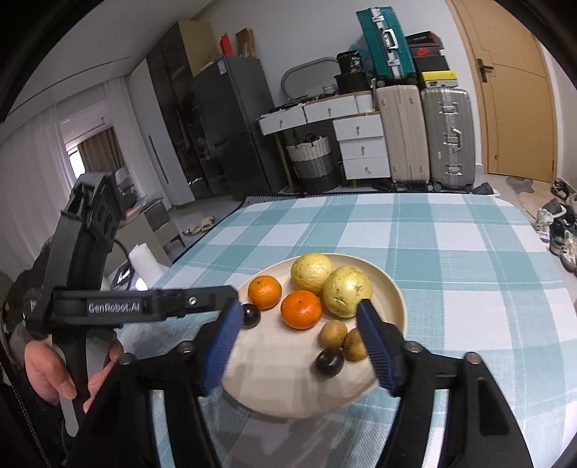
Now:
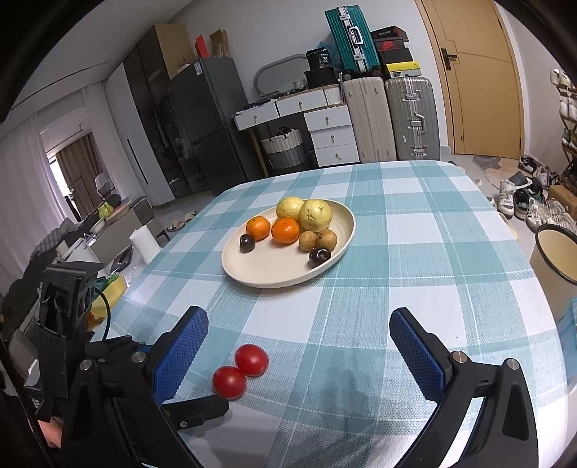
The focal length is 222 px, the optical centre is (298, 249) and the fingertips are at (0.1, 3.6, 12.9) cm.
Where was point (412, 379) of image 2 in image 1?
out of view
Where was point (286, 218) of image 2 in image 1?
[304, 291]
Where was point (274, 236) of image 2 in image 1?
[285, 318]
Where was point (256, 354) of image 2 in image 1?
out of view
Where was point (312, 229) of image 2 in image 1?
[341, 315]
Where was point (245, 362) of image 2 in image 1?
out of view
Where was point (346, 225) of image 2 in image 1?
[391, 306]
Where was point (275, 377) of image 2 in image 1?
out of view
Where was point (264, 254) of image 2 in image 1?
[272, 340]
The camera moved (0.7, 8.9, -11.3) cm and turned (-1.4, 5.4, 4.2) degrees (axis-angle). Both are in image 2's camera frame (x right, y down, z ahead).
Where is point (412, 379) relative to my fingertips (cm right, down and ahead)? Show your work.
In image 1: out of view, so can't triangulate
Depth by eye ≈ 14.6 cm
Right of the camera ≈ 9.6 cm
Down from the camera ≈ 11.1 cm
From the fingertips = (right, down, depth) - fingertips = (9.6, 11.1, 14.6) - (0.1, 3.6, 12.9) = (9.5, 7.5, 1.7) cm
If I closed now, would that point be between the fingertips? no
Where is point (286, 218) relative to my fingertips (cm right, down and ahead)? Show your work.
In image 1: (304, 291)
Lens distortion: small
Without the rotation = (304, 291) rotated by (1.4, -5.4, -4.2) degrees = (286, 286)
Parallax in y = 286 - 218 = 68 px
Pixels from centre = 286 - 249 = 37 px
Depth = (focal length * move down - pixels from centre * move ahead) / parallax = (222 * 8.9 - 37 * (-11.3)) / 68 = (1975.8 - (-418.1)) / 68 = 2393.9 / 68 = 35.2 cm
Right of the camera = (x - centre x) * depth / focal length = (286 - 298) * 35.2 / 222 = -1.9 cm
Down from the camera = (y - centre y) * depth / focal length = (218 - 249) * 35.2 / 222 = -4.9 cm
From the fingertips = (right, down, depth) - fingertips = (-1.9, -4.9, 35.2) - (0.1, 3.6, 12.9) = (-2.0, -8.5, 22.3) cm
If I closed now, would that point be between the fingertips? no
